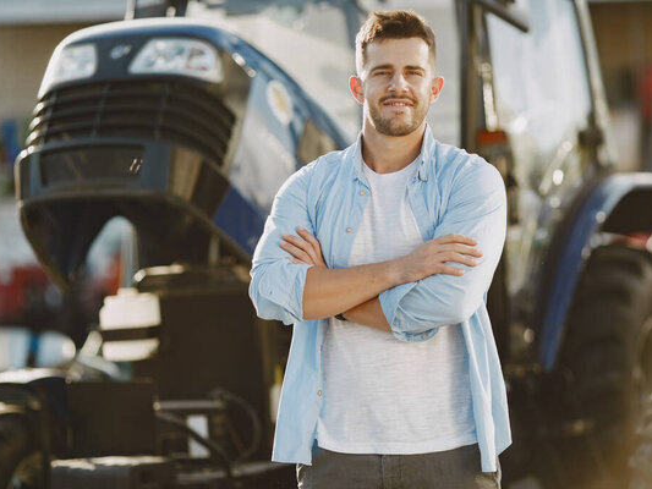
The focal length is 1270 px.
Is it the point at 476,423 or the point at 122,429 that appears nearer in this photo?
the point at 476,423

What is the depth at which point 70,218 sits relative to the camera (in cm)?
396

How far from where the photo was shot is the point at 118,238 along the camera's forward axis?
13653 mm

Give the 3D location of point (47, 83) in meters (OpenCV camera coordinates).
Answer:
(-0.86, -0.50, 3.92)

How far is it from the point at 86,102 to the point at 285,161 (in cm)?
63

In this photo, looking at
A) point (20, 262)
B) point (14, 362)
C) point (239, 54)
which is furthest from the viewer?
point (20, 262)

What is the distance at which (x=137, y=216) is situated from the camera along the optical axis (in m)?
4.00

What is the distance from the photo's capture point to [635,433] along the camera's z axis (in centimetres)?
444

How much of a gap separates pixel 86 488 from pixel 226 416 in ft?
2.19

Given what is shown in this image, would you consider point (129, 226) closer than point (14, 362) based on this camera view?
Yes

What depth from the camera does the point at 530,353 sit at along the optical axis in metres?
4.72

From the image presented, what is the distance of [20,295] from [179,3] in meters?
9.95

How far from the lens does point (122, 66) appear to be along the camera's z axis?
149 inches

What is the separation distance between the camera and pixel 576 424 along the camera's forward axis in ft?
15.7

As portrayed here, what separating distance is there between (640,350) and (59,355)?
11.3 ft

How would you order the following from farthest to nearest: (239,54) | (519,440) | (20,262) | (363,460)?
1. (20,262)
2. (519,440)
3. (239,54)
4. (363,460)

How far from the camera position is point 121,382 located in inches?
155

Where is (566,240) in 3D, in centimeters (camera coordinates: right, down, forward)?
(95, -2, 497)

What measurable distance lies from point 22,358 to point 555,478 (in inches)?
136

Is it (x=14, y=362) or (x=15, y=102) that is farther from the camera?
(x=15, y=102)

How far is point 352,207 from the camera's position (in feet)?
8.77

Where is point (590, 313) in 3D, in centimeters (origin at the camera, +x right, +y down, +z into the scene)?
(103, 27, 491)

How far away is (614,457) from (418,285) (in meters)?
2.46
